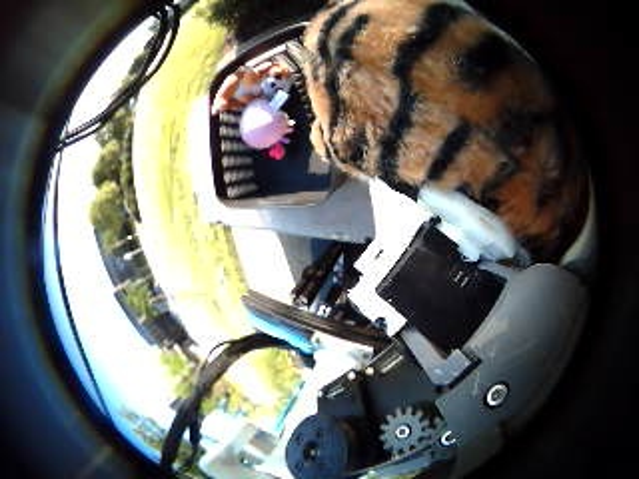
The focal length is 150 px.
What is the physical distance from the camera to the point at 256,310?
37.0 centimetres

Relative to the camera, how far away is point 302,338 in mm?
327

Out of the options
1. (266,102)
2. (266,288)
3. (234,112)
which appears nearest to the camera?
(266,102)

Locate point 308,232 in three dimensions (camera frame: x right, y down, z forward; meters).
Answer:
(-0.028, -0.009, 0.439)

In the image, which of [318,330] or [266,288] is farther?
[266,288]

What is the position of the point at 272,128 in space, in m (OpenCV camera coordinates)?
(-0.097, -0.228, 0.274)

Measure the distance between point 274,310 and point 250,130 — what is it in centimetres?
42.5

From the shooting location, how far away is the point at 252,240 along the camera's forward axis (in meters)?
1.382

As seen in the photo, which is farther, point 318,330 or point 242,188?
point 242,188

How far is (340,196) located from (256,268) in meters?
1.436

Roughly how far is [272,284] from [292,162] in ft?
4.645

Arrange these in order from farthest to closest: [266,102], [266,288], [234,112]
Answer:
[266,288], [234,112], [266,102]

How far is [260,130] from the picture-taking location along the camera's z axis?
0.271 meters

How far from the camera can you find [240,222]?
1.765ft

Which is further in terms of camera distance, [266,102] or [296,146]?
[296,146]

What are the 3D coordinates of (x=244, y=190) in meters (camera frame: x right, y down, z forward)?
(-0.202, -0.124, 0.383)

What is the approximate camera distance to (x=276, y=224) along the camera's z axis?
47.3 centimetres

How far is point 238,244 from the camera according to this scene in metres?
1.504

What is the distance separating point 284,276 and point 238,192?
1136 millimetres

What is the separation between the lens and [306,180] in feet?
1.191

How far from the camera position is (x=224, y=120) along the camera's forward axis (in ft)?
0.923

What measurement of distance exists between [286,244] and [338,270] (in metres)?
0.656

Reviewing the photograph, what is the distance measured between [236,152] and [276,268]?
1186mm
